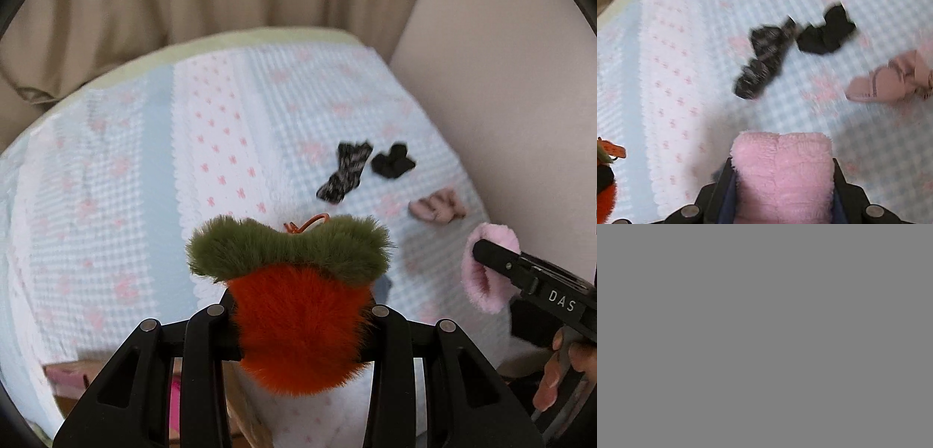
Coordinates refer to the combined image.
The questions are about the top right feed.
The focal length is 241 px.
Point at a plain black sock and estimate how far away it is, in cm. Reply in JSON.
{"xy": [826, 32], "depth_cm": 30.1}
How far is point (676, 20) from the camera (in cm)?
44.6
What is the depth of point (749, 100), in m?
0.34
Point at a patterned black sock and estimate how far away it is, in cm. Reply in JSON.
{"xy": [765, 63], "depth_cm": 31.2}
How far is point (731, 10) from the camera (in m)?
0.40
